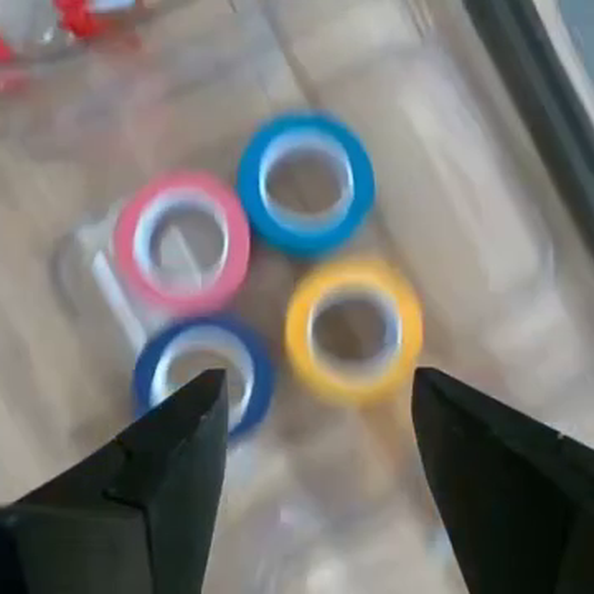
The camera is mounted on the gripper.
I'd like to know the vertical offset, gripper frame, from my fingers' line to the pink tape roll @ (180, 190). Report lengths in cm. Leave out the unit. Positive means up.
1.6
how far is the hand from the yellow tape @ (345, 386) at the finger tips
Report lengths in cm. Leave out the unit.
13.1
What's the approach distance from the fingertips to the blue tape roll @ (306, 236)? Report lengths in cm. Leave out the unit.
13.7
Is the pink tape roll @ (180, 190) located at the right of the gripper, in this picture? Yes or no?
No.
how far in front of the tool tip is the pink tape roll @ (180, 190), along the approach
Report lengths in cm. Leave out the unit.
14.6
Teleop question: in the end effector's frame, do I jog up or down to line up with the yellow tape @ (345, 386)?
down
